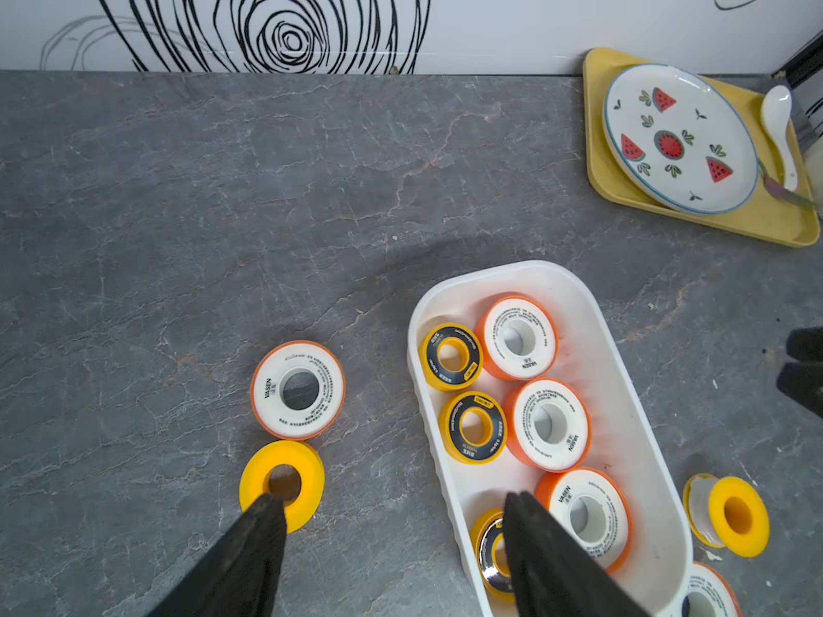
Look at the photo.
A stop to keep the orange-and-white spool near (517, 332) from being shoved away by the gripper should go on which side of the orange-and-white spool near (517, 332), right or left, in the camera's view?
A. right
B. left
A
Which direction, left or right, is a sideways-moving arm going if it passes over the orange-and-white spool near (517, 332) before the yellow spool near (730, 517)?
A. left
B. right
B
